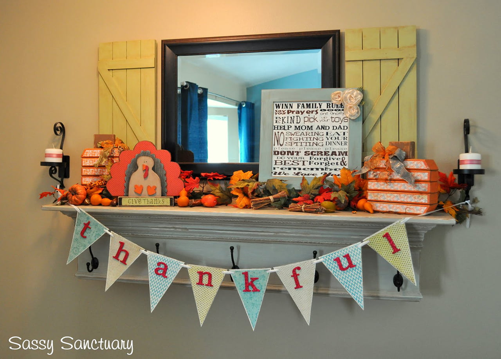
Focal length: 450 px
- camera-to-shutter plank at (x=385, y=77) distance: 1.55 meters.
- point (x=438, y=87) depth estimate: 1.54 meters.
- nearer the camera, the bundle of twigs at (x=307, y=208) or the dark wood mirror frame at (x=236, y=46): The bundle of twigs.
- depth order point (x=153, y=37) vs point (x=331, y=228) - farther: Point (x=153, y=37).
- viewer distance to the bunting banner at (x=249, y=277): 1.35 meters.
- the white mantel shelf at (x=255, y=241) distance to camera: 1.50 meters.
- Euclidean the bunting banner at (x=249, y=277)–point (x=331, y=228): 0.30 meters.
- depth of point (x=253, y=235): 1.48 meters.
